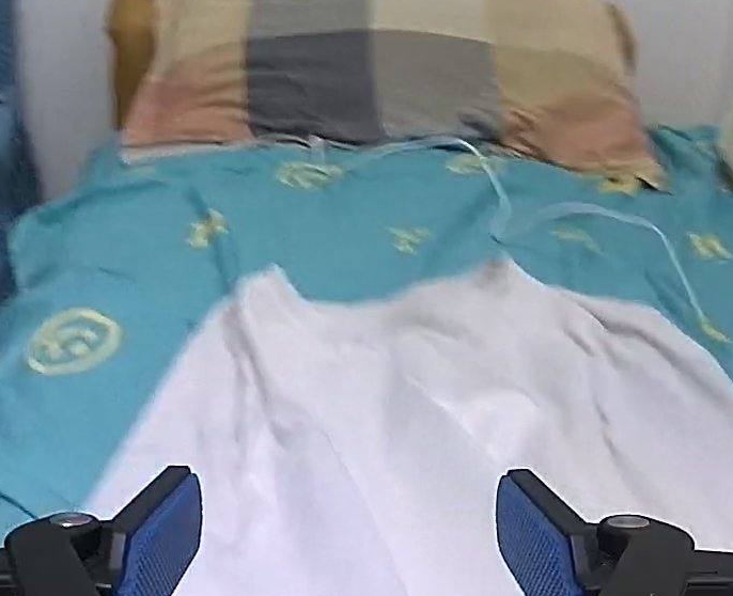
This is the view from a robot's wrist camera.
**Question:** Which is nearer to us in this shot, the white garment near (374, 438) or the teal bed sheet near (151, 245)?
**Answer:** The white garment

**Question:** Identify whichever of the surface at (150, 165) and the checked pillow near (385, 51) lies farther from the camera.
**Answer:** The checked pillow near (385, 51)

**Question:** Of the two, the surface at (493, 287) and the surface at (381, 124), which one is farther back?
**Answer:** The surface at (381, 124)

